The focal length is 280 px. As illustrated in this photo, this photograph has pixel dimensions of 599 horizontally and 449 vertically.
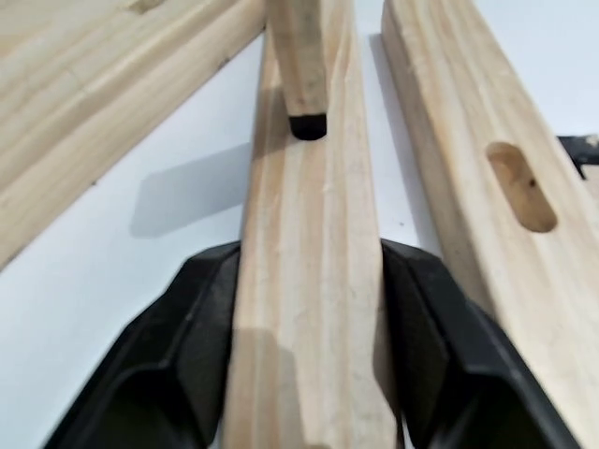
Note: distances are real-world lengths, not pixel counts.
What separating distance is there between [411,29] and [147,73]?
11.1cm

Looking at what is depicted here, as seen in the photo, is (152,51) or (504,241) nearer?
(504,241)

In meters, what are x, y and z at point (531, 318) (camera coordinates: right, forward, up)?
(0.053, 0.067, -0.019)

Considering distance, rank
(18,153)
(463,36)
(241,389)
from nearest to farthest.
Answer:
(241,389), (18,153), (463,36)

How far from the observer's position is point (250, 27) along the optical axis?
0.494 ft

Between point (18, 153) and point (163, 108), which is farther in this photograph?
point (163, 108)

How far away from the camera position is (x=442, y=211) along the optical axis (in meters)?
0.09

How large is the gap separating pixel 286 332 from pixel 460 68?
11.2cm

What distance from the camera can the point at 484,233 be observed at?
7.5 cm

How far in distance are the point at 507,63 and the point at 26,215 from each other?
186 mm

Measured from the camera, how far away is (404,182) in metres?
0.10

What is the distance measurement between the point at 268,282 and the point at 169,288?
25mm

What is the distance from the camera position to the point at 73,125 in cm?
10.4

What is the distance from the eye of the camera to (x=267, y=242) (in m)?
0.09

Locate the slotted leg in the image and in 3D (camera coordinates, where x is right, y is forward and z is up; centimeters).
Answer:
(478,168), at (5.1, 8.4, 2.0)

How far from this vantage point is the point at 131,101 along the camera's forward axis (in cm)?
11.7

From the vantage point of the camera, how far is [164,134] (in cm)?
12.8

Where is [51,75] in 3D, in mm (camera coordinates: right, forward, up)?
(-98, 108, 63)
